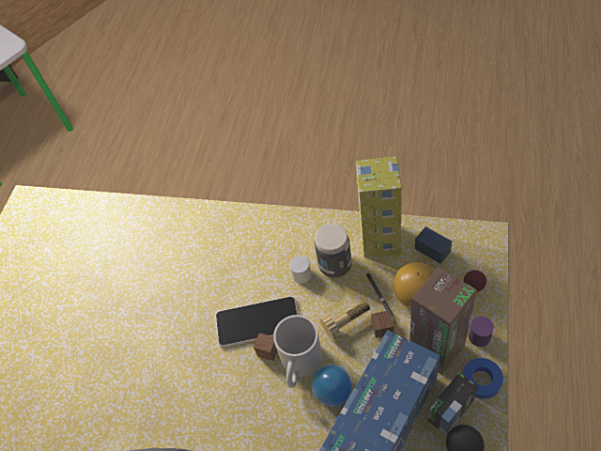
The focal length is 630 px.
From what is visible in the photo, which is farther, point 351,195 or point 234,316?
point 351,195

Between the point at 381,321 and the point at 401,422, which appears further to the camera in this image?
the point at 381,321

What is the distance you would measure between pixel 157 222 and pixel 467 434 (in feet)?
2.42

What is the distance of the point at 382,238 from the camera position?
1166 mm

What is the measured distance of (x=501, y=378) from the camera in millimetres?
1038

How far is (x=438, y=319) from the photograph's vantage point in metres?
0.93

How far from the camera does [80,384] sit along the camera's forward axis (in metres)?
1.14

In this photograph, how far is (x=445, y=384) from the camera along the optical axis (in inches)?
41.80

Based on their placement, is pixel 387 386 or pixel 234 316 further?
pixel 234 316

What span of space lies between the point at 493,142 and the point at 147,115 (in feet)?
4.71

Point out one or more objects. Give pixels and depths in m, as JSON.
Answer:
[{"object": "cylinder", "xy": [300, 269], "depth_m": 1.175}, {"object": "jar", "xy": [332, 250], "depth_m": 1.123}, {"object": "ball", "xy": [475, 279], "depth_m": 1.122}, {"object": "pen", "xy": [380, 296], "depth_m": 1.160}]

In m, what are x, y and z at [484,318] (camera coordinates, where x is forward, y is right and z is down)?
(1.074, 0.309, 0.157)

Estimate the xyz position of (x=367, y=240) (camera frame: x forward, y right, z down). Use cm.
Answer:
(117.0, 12.3, 2.7)

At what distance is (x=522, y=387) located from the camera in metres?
1.88

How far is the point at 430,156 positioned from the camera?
7.914 ft

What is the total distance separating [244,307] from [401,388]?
0.35 metres

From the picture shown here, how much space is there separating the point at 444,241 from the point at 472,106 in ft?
4.93

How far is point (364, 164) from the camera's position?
1.08 m
